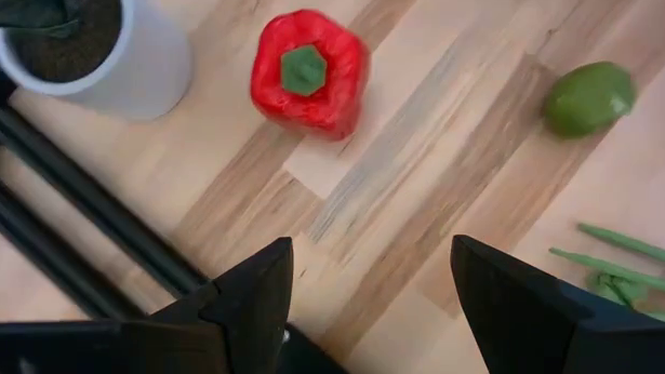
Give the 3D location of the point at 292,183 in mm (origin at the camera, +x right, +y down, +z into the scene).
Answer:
(-31, -3, 271)

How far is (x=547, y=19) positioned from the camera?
10.23 inches

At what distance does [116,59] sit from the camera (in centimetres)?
21.1

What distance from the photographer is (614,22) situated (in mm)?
255

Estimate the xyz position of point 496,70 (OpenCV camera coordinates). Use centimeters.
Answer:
(12.4, -8.8, 26.1)

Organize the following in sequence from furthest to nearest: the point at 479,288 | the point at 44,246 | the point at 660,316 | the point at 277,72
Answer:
the point at 44,246
the point at 660,316
the point at 277,72
the point at 479,288

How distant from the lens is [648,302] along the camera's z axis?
23.9 centimetres

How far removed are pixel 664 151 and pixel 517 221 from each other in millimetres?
116

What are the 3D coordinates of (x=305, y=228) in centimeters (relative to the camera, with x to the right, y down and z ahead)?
(-2.1, 3.2, 26.8)

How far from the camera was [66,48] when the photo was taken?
22.1 cm

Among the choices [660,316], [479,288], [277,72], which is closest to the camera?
[479,288]

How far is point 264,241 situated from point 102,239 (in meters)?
0.133

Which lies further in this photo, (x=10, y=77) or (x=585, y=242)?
(x=10, y=77)

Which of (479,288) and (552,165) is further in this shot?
(552,165)

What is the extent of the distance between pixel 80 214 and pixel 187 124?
0.114 m

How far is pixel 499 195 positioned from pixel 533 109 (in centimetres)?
6.9

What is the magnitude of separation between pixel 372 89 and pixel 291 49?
87mm

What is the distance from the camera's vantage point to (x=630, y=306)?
9.15 inches

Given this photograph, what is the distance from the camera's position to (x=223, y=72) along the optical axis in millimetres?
282

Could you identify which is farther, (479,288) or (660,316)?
(660,316)

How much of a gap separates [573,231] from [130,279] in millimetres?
340

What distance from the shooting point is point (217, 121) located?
280 millimetres

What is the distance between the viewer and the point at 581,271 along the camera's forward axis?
9.76 inches
